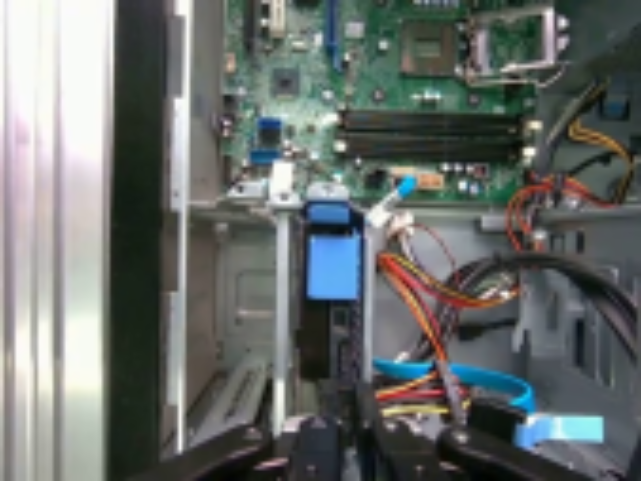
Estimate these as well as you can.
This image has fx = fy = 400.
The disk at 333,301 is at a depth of 17 centimetres.
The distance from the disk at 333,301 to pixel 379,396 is 4 centimetres.
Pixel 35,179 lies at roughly 32 centimetres from the camera.
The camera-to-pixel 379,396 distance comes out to 16 centimetres.
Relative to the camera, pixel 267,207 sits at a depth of 18 centimetres.
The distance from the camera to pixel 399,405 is 16 centimetres.
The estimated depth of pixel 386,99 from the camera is 31 centimetres.
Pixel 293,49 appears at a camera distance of 30 centimetres.
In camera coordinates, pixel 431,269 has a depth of 32 centimetres.
